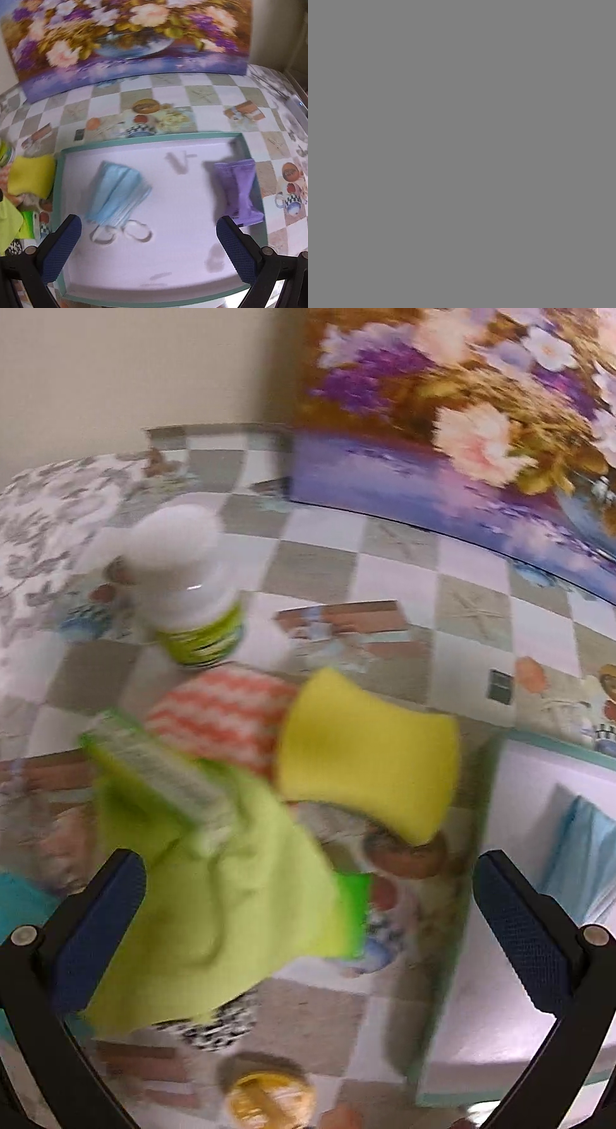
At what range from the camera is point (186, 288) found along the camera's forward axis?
160mm

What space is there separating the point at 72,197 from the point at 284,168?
1.242ft

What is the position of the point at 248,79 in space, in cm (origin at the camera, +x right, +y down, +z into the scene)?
(24.6, -19.8, 33.7)

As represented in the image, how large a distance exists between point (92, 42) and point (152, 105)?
0.199m

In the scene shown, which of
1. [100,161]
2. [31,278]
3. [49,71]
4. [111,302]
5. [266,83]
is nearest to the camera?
[31,278]

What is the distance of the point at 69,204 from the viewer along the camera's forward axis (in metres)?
0.219

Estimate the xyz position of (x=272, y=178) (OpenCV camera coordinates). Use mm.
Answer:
(211, 38, 227)

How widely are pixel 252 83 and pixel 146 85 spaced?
0.884 ft

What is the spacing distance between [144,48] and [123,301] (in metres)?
0.454

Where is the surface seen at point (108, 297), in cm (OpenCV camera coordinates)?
(-6.3, 20.1, 15.4)

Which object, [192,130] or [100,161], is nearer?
[100,161]

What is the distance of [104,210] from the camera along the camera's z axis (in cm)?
18.5

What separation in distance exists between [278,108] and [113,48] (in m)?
0.405

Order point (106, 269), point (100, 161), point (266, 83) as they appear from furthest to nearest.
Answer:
point (266, 83) → point (100, 161) → point (106, 269)

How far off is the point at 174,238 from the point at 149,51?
35.6 centimetres

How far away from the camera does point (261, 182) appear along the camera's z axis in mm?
226

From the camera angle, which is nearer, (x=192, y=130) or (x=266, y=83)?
(x=192, y=130)

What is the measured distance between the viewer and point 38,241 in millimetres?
192

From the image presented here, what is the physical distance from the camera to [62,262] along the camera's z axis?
64 mm

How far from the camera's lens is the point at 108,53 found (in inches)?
11.67

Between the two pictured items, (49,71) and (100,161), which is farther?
(49,71)

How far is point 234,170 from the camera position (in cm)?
19.8

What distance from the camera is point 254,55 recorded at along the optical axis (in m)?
0.376
